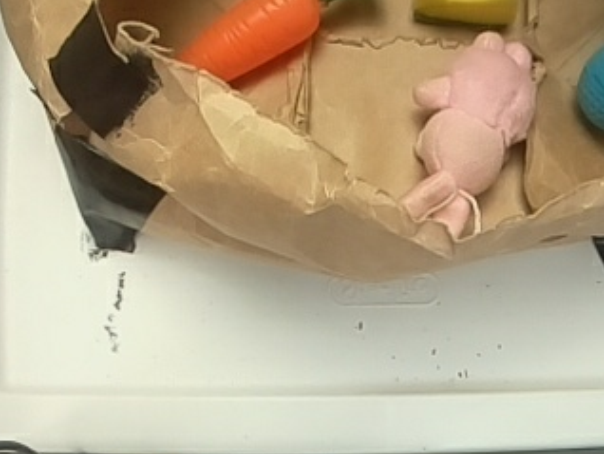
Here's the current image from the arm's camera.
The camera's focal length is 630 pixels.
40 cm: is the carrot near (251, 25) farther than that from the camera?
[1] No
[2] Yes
1
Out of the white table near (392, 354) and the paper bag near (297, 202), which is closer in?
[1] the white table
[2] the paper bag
2
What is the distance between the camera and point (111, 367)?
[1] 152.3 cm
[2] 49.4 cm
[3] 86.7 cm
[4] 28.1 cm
4
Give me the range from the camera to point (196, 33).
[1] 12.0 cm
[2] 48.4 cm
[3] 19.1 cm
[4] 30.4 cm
4
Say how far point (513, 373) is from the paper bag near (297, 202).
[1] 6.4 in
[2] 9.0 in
1
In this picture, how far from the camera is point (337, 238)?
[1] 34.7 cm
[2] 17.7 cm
2
